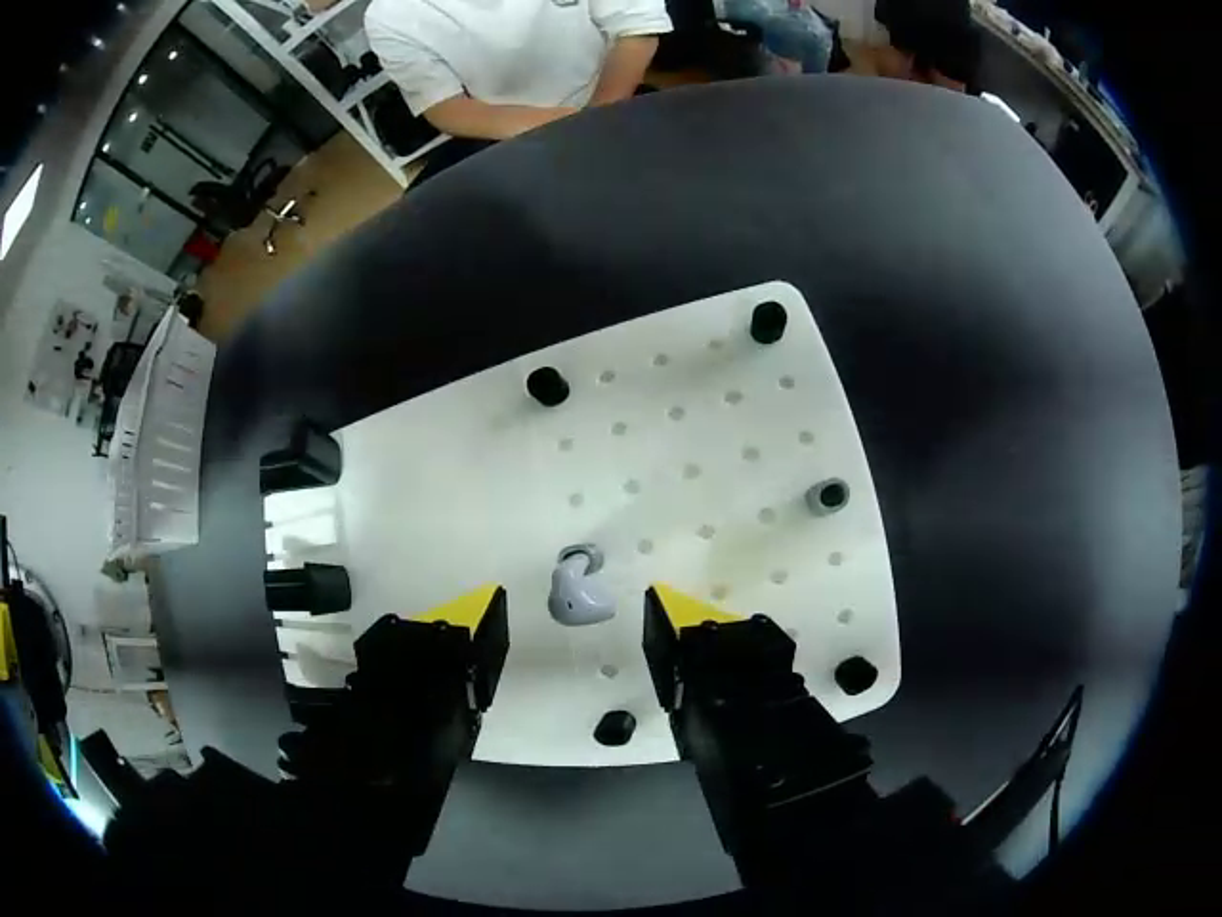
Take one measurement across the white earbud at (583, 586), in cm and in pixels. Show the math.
Physical span ≈ 1.5 cm
Opposite edges: (550, 586), (606, 586)
Span in the image = 606 - 550 = 56 px
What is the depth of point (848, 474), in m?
0.11
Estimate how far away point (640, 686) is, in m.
0.12
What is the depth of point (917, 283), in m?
0.12
